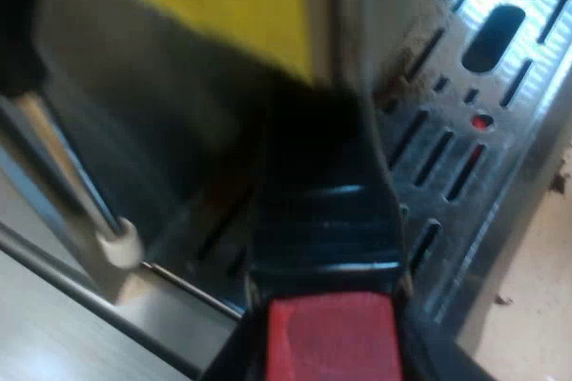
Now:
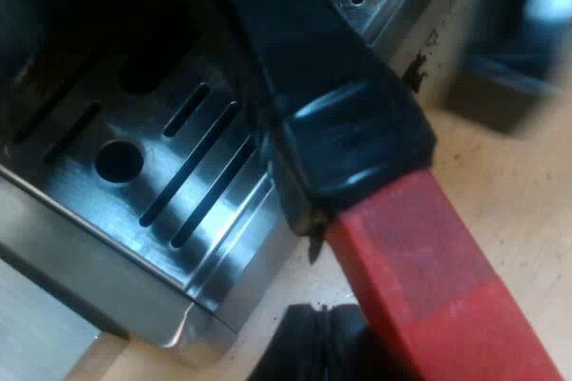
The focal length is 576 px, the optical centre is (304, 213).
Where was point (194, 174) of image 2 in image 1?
hidden
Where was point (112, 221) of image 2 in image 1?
hidden
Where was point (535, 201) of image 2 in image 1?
out of view
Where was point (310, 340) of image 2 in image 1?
on the gripper
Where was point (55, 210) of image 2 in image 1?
hidden
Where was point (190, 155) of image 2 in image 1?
hidden
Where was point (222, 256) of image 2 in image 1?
hidden
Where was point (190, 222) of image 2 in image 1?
hidden
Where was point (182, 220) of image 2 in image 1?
hidden
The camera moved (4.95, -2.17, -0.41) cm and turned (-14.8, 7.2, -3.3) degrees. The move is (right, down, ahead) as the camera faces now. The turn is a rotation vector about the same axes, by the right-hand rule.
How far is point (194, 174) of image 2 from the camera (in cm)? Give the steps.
Match in image 1: hidden, so can't triangulate
Depth by eye ≈ 24.1 cm
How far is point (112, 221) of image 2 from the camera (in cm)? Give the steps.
Match in image 1: hidden, so can't triangulate
Depth by eye ≈ 23.2 cm
